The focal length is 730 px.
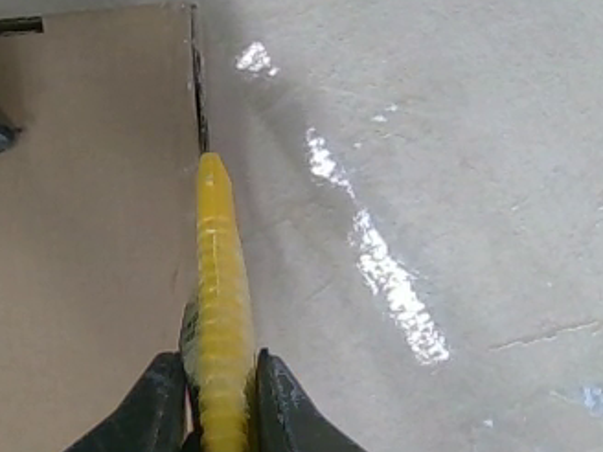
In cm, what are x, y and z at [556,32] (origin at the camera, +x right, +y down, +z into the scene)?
(7.7, -5.9, 23.4)

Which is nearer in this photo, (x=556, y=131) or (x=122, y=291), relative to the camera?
(x=122, y=291)

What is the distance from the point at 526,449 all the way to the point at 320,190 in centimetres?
11.6

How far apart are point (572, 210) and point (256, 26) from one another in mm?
117

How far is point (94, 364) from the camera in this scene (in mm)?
206

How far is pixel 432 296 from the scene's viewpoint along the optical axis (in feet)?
0.801

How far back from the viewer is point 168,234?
0.661 feet

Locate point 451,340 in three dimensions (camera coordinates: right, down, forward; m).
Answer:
(0.050, 0.039, 0.247)

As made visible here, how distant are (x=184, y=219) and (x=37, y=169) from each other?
43 mm

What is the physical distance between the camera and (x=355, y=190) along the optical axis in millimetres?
238

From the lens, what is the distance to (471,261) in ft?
0.798

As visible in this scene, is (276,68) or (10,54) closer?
(10,54)

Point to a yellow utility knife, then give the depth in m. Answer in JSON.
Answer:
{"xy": [219, 287], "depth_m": 0.135}

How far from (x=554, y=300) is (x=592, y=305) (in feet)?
0.043

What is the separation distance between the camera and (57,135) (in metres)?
0.196

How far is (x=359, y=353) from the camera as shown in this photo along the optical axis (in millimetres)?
246

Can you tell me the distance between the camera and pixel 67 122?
196 mm
